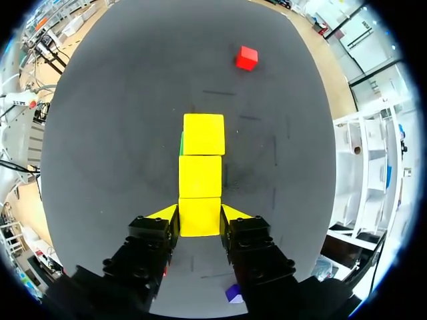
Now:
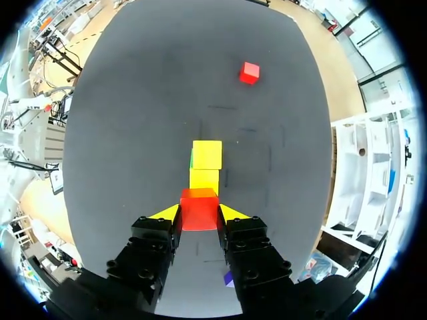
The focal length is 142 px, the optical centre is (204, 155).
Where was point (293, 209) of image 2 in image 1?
[301, 210]
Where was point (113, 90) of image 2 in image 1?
[95, 77]
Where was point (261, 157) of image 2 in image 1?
[265, 149]
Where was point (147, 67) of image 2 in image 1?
[134, 52]
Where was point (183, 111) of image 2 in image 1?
[172, 95]
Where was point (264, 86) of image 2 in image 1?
[263, 73]
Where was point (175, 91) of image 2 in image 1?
[164, 75]
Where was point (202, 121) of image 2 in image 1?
[195, 107]
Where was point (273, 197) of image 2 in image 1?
[280, 197]
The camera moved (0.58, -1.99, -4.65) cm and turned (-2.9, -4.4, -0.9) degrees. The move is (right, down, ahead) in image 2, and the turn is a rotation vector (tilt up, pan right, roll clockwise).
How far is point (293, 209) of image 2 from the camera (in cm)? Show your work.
Match in image 1: (301, 210)
Lens distortion: too large to triangulate
Depth by eye ≈ 24.2 cm
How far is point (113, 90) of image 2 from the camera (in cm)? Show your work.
Match in image 1: (95, 77)
Lens distortion: too large to triangulate
Depth by eye ≈ 22.5 cm
